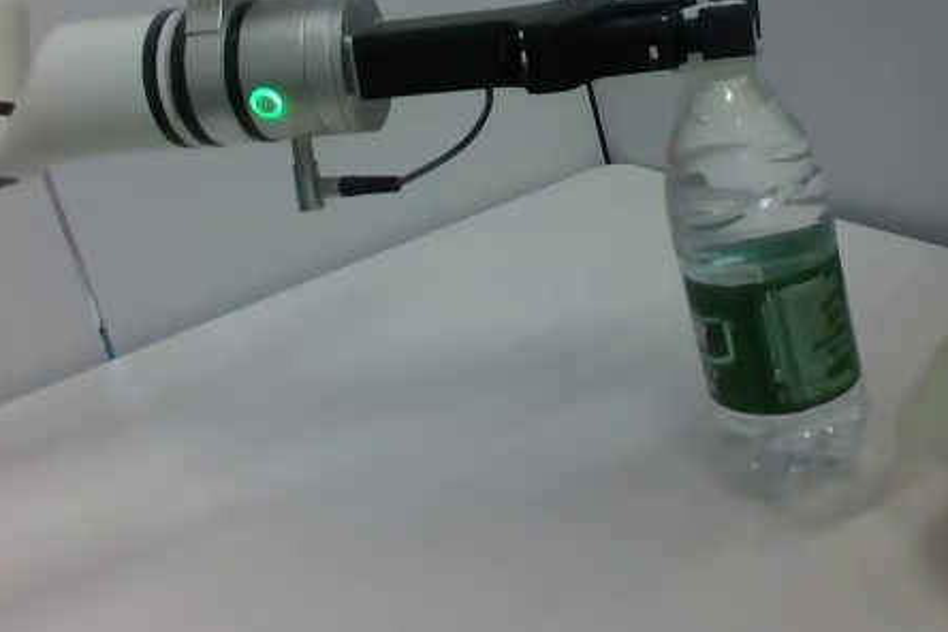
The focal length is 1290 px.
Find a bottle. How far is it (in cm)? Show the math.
Position in the image: (756, 246)
Edge pixels: (682, 267), (835, 242)
Span in pixels = sqrt((835 - 682)^2 + (267 - 242)^2) = 155 px
True span: about 5.7 cm
Distance from the camera = focal length * true span / span in pixels = 1290 * 5.7 / 155 = 47.4 cm
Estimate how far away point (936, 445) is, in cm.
44.5
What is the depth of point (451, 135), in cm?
97.7
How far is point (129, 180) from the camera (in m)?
0.874
